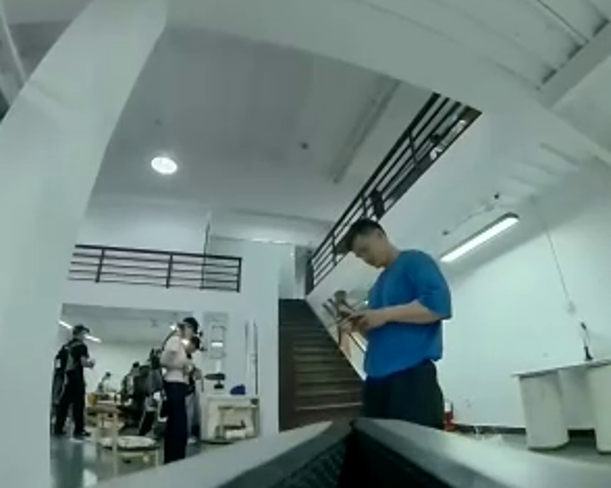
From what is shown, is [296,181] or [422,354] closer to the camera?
[422,354]

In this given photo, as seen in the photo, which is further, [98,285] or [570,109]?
[98,285]

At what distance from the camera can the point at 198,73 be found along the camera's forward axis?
14.949 feet

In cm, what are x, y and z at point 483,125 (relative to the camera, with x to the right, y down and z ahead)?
(139.8, -97.9, 222.1)

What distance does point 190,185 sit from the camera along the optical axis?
668.2 cm

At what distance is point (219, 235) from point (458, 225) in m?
5.062

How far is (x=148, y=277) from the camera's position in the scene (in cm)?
579.8

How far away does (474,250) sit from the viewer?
3.728 m

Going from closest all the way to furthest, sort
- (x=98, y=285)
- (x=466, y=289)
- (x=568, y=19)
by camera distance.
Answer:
(x=568, y=19)
(x=466, y=289)
(x=98, y=285)

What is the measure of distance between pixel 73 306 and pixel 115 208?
2.151 meters

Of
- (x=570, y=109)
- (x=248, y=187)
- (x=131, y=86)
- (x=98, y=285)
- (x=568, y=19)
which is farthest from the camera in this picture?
(x=248, y=187)

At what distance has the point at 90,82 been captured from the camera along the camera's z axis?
2.538ft

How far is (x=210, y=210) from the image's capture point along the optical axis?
686.0 cm

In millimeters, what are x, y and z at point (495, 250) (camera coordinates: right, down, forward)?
(2299, 48, 3405)

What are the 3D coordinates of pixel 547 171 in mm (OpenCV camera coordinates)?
(2325, -757, 2522)

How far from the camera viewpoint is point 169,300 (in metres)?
5.656

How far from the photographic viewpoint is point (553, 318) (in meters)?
2.529

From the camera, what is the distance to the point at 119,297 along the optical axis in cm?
545.9

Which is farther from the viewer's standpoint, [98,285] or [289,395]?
[98,285]

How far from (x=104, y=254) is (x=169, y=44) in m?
3.996

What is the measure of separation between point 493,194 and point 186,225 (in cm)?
581.2

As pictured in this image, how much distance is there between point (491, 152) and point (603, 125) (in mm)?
1074

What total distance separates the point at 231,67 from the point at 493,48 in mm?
4013
